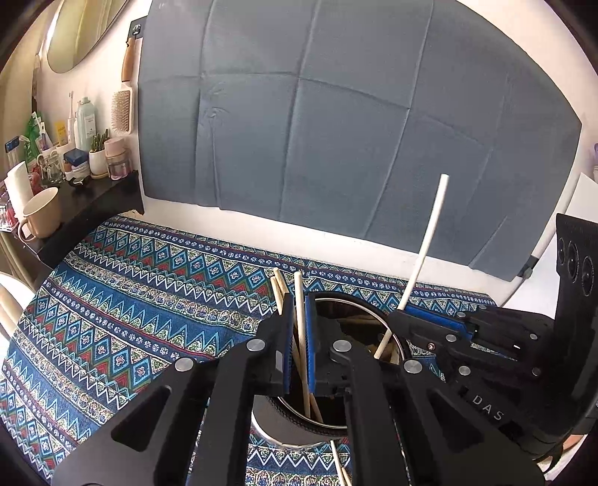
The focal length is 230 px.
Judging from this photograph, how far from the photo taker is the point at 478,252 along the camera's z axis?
49.6 cm

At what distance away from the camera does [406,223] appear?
478 mm

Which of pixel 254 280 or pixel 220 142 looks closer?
pixel 254 280

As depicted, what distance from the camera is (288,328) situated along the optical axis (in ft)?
0.302

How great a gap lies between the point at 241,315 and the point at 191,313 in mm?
75

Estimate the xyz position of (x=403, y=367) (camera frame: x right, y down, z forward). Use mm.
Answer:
(36, 43, 66)

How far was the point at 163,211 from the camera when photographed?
54.0 centimetres

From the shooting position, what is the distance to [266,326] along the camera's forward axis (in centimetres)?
9.5

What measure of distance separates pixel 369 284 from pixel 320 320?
0.344m

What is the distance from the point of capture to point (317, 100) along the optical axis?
35.4 cm

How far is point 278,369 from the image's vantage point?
0.074 m

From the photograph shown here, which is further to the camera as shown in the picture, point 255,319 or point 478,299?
point 478,299

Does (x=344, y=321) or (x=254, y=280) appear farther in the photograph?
(x=254, y=280)

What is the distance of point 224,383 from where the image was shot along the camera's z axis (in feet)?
0.195

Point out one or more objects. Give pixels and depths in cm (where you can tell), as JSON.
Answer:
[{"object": "mug", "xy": [40, 214]}, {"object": "black shelf", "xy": [93, 202]}, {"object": "round black utensil holder", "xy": [364, 312], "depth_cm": 17.1}, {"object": "blue patterned cloth", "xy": [130, 318], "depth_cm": 26.3}, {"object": "grey cloth", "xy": [336, 130], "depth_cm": 38.3}, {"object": "pale chopstick", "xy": [422, 254]}]

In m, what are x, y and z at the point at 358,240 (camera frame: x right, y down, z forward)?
(0.139, -0.007, 0.522)

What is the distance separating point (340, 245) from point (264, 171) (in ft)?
0.773

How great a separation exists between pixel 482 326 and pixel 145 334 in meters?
0.375
